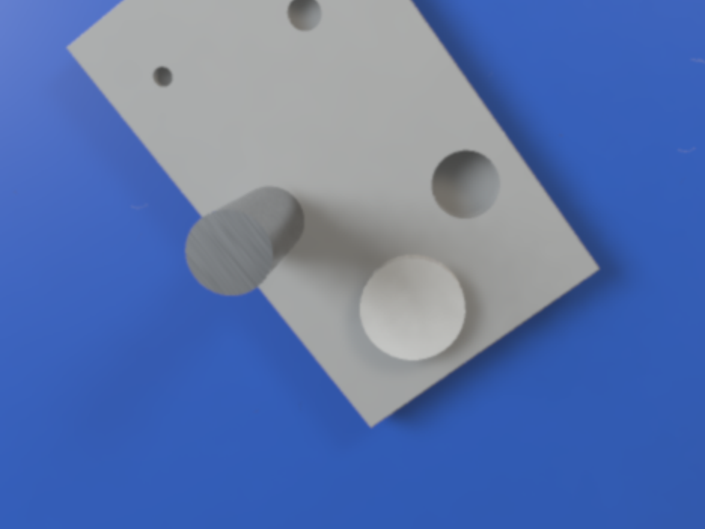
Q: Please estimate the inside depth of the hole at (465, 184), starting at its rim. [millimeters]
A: 13
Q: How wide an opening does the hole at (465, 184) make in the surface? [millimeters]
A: 25
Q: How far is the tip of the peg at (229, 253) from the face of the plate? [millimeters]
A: 65
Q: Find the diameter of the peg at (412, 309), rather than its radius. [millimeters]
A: 39
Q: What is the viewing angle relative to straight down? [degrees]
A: 13
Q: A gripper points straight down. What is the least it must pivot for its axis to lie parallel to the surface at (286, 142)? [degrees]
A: 90
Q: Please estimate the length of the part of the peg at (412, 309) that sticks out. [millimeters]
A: 7
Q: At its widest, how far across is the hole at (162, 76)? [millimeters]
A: 7
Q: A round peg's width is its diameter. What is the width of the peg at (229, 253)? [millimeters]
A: 26
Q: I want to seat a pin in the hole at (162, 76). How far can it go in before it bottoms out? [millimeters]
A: 5
